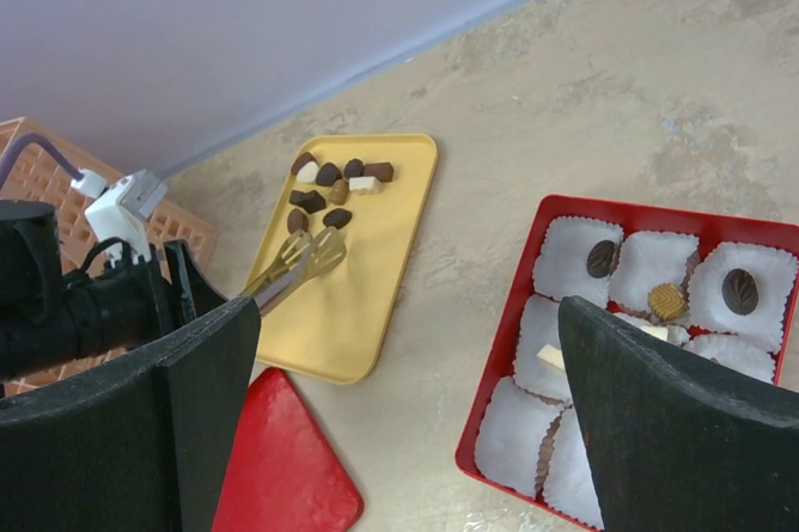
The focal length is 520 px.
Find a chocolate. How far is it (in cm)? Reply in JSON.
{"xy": [739, 289], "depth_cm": 40.5}
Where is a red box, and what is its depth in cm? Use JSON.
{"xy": [640, 218], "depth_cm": 45.0}
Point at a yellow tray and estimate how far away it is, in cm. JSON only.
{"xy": [323, 329], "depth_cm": 59.0}
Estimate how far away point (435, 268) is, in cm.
55.7
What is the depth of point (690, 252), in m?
0.433
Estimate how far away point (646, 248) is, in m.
0.454
